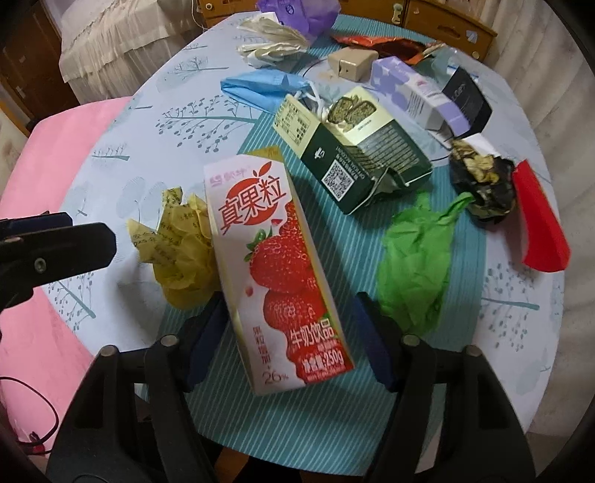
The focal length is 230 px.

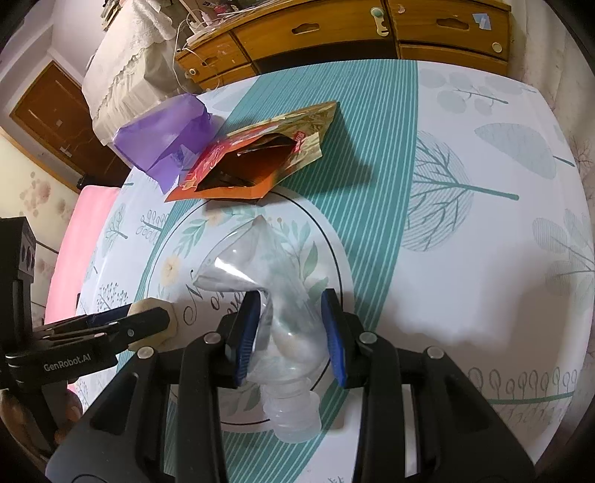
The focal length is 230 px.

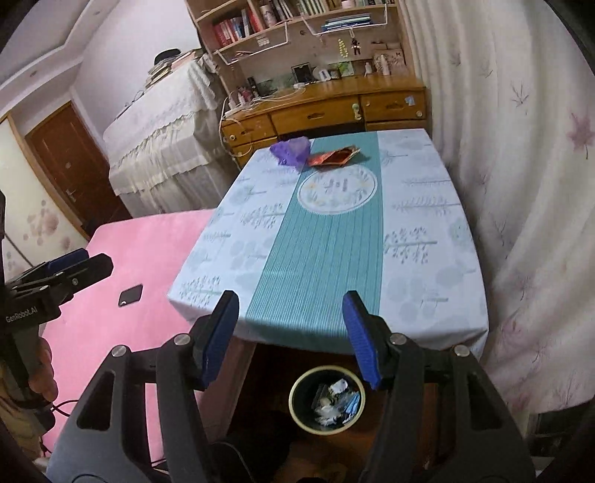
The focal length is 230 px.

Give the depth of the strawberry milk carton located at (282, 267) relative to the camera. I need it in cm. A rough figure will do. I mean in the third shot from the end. The scene depth at the strawberry milk carton located at (282, 267) is 11 cm.
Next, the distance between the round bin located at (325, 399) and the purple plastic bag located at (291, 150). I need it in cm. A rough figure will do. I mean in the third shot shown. The real-world distance between the round bin located at (325, 399) and the purple plastic bag located at (291, 150) is approximately 92 cm.
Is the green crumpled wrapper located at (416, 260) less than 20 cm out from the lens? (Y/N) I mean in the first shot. Y.
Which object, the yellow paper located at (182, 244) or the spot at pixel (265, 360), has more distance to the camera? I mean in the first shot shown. Seen from the camera, of the yellow paper located at (182, 244) and the spot at pixel (265, 360) the further one is the yellow paper located at (182, 244).
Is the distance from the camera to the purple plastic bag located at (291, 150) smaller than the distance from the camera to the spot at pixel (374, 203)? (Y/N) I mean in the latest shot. N.
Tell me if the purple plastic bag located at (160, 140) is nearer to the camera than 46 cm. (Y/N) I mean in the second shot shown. Y.
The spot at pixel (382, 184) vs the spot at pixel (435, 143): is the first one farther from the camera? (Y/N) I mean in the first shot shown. N.
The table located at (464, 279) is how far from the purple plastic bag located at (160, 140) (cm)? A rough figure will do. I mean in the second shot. The distance separating the purple plastic bag located at (160, 140) and the table located at (464, 279) is roughly 28 cm.
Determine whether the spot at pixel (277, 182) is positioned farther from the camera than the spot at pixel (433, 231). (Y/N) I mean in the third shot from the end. Y.
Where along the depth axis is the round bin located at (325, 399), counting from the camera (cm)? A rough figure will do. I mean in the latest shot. Looking through the camera, the round bin located at (325, 399) is about 71 cm away.
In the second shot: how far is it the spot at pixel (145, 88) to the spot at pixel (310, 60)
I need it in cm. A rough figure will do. distance from the spot at pixel (145, 88) to the spot at pixel (310, 60) is roughly 84 cm
